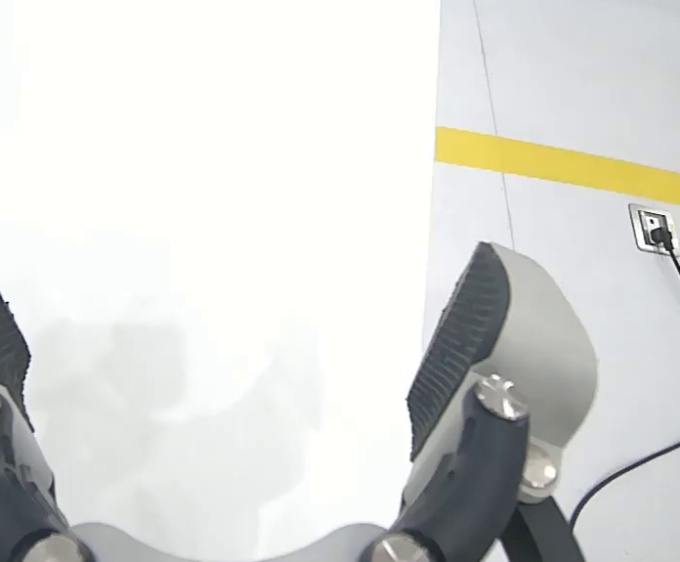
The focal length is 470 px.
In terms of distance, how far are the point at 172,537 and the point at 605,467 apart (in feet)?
2.922

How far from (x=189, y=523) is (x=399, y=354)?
0.399 ft

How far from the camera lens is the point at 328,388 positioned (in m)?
0.233

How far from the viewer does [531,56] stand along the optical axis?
1.290m

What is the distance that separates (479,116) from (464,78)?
11.7 centimetres

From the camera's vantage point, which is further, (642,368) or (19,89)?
(642,368)

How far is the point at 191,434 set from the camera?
0.684 ft

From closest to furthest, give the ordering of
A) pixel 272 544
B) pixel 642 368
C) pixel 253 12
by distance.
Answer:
pixel 272 544 → pixel 253 12 → pixel 642 368

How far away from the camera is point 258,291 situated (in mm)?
236

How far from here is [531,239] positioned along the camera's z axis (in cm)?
101.5

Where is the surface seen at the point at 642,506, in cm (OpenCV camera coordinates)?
(49.4, 37.1, 88.9)

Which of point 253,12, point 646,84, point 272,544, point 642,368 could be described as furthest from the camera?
point 646,84

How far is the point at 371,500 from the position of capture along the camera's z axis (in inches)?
8.83

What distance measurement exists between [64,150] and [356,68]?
0.186 metres

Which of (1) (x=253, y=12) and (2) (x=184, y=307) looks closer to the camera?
(2) (x=184, y=307)

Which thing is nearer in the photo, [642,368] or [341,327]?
[341,327]

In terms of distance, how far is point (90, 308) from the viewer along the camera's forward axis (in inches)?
8.26

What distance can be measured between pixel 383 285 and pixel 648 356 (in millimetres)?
937

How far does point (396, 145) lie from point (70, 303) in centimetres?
20.2

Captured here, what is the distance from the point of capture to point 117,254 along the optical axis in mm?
220

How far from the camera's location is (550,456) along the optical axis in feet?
0.295

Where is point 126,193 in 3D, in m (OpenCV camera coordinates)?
(-0.111, -0.043, 0.229)

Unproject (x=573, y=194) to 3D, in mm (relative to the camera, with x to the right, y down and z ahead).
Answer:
(506, -187, 1103)
